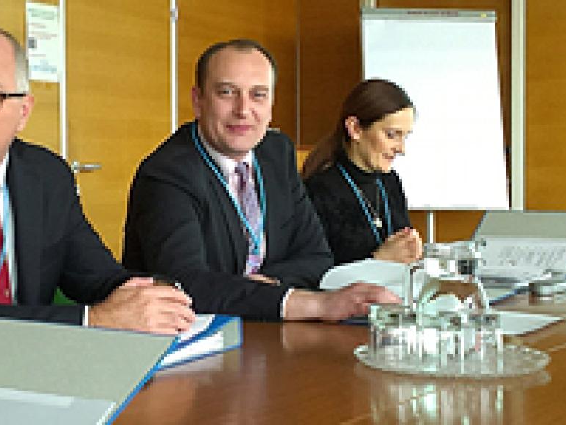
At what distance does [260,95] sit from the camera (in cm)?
303

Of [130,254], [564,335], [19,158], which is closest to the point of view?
[564,335]

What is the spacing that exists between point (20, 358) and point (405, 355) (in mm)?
688

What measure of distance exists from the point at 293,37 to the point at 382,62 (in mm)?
1245

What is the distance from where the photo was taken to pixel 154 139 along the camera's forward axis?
6270 mm

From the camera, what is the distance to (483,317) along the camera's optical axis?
1.69m

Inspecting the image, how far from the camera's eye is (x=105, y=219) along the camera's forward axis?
585 cm

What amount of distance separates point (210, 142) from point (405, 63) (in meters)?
3.66

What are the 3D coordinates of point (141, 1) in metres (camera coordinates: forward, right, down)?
(6.10, -0.89, -1.33)

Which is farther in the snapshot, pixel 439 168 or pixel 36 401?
pixel 439 168

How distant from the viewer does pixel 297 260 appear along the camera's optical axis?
9.84 feet

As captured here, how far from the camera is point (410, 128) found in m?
4.27

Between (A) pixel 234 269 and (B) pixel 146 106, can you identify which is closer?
(A) pixel 234 269

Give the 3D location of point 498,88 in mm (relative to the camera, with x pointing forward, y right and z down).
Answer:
(6425, 1409, -808)

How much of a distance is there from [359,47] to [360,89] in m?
3.01

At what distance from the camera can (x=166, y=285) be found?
6.58 ft

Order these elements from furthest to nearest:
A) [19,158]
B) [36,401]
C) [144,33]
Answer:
[144,33] → [19,158] → [36,401]

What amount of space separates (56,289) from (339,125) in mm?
1925

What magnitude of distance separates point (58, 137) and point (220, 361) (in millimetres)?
4031

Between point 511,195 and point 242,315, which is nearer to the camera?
point 242,315

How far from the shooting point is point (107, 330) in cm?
134

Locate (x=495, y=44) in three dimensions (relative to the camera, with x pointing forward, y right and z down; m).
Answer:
(6.46, 1.40, -1.10)

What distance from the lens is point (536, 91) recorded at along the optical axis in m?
6.62
